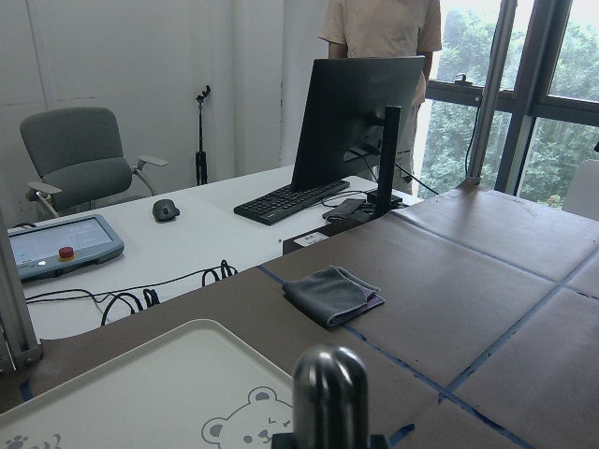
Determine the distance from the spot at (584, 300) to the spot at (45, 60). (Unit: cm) 248.8 cm.
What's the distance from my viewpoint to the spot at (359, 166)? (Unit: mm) 1232 mm.
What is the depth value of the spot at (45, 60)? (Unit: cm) 219.2 cm.
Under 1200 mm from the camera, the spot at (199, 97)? No.
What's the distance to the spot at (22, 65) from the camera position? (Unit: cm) 214.8 cm.
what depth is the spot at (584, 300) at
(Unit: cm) 75.5 cm.
